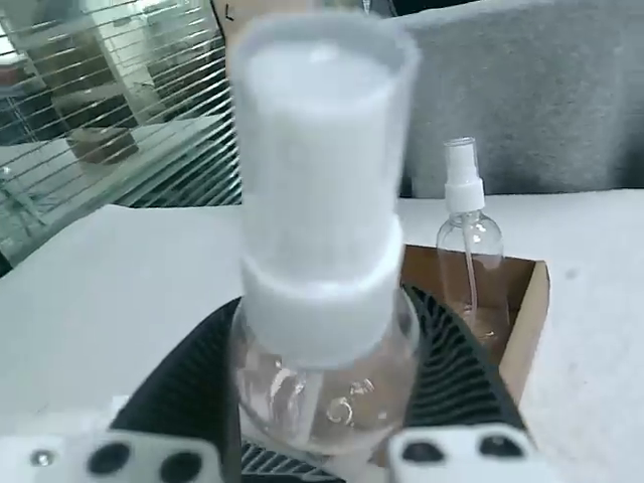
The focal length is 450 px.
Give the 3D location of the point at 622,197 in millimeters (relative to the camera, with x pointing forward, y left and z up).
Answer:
(426, -271, 41)

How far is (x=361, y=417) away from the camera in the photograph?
0.333 feet

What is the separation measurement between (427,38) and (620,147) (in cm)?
19.8

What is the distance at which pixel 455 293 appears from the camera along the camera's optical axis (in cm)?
30.4

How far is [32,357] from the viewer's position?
16.31 inches

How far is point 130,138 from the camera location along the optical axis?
2.966 feet

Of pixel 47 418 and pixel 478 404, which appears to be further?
pixel 47 418

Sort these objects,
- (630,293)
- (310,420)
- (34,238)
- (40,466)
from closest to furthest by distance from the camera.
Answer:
(40,466) < (310,420) < (630,293) < (34,238)

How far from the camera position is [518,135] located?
42.7 cm

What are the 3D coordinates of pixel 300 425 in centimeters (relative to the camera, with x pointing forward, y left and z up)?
(10.3, 0.7, -4.1)

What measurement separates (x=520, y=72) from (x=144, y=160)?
0.732m

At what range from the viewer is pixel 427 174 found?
0.488 meters

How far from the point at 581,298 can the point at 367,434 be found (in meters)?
0.293

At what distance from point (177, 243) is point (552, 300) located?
401 millimetres

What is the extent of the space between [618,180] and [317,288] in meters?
0.440

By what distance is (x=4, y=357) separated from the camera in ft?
1.391

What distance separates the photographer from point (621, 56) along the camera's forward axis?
362 millimetres

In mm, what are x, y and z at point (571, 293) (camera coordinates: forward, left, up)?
(342, -179, -39)

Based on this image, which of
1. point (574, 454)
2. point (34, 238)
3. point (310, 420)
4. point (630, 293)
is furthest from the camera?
point (34, 238)

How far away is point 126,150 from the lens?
89.8 centimetres

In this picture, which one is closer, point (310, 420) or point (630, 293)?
point (310, 420)

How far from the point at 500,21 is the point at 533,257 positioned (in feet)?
0.649

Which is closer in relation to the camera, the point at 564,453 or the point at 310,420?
the point at 310,420
